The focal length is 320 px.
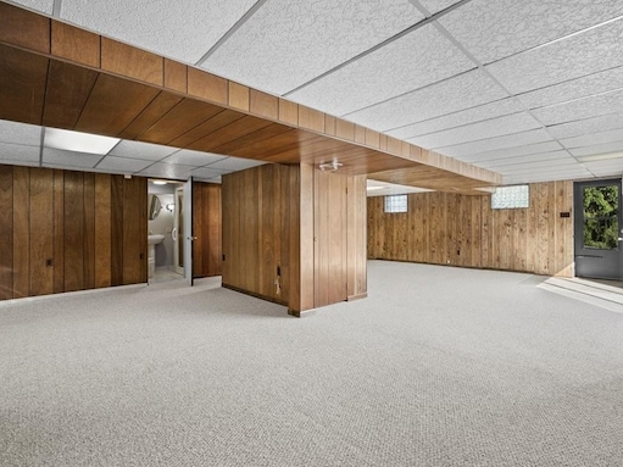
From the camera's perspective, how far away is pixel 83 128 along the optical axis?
2552mm

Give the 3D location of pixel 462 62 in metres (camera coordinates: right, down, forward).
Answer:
(0.90, -1.02, 1.88)

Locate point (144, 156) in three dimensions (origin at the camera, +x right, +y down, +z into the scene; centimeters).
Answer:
(-224, -104, 439)

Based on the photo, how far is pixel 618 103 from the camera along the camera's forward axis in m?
2.48

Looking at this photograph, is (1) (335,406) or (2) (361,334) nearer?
(1) (335,406)

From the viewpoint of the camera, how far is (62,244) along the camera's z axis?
5.42m

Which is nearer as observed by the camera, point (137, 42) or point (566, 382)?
point (137, 42)

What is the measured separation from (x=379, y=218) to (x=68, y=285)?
316 inches

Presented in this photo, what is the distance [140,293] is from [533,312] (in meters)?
5.79

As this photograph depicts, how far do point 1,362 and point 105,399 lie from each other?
1328mm

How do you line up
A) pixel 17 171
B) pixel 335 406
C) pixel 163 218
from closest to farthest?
pixel 335 406, pixel 17 171, pixel 163 218

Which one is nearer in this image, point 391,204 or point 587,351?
point 587,351

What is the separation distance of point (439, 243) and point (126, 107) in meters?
8.29

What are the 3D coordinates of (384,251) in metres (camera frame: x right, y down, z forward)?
(2.34, 0.57, 10.19)

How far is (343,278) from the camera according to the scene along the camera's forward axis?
4.69m

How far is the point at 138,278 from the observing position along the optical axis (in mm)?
6162

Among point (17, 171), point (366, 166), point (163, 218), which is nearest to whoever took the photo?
point (366, 166)

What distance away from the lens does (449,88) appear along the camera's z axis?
2.24 metres

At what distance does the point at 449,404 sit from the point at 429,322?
1.75 meters

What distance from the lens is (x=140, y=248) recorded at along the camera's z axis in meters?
6.18

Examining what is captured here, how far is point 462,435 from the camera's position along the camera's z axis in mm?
1689

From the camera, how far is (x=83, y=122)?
2.40 m

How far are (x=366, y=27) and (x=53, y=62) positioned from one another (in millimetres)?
1508
